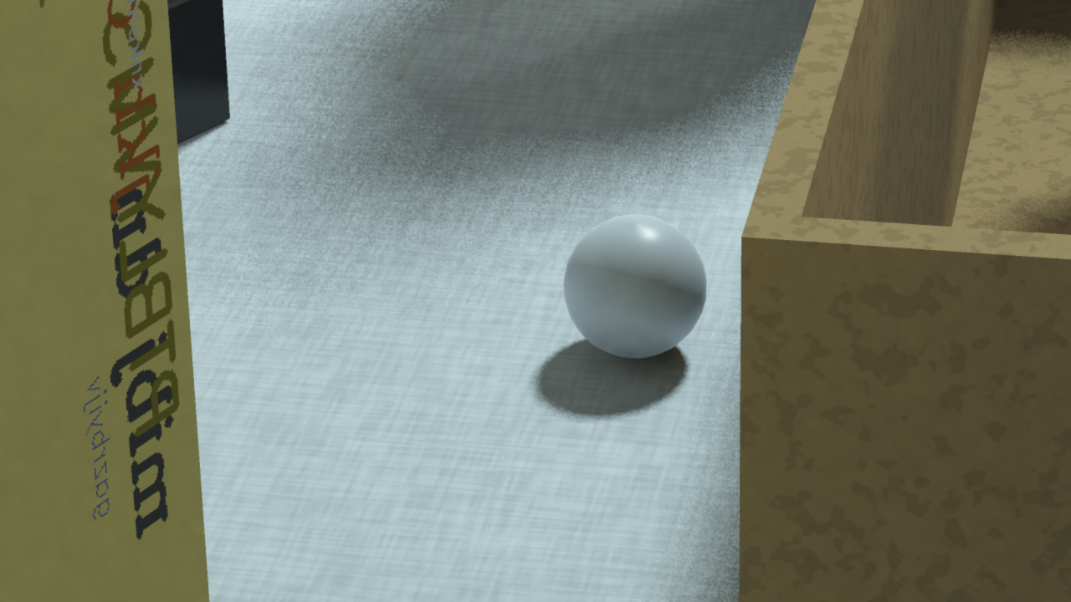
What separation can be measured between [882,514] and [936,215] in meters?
0.213

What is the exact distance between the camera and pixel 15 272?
347 mm

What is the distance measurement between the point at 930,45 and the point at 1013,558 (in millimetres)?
183

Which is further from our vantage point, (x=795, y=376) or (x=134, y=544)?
(x=795, y=376)

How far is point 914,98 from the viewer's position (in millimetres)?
610

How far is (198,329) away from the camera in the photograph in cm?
69.2

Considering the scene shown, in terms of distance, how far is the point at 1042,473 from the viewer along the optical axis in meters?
0.463

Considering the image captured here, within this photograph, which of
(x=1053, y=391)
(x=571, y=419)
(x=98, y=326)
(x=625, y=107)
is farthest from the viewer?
(x=625, y=107)

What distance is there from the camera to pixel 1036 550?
0.468 meters

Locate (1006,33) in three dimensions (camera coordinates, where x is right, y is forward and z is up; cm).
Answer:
(9.8, 79.4, 5.6)

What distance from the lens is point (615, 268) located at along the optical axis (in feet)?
2.179

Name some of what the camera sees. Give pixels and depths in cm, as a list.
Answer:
- ball (635,286): 66.3 cm

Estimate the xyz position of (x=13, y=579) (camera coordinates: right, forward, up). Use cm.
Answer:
(-4.9, 35.8, -2.6)

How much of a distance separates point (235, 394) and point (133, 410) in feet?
0.993

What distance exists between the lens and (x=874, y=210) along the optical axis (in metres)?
0.556

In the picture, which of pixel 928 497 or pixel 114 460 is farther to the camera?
pixel 928 497

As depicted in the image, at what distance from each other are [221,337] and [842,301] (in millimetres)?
250

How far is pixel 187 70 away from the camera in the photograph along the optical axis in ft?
2.480
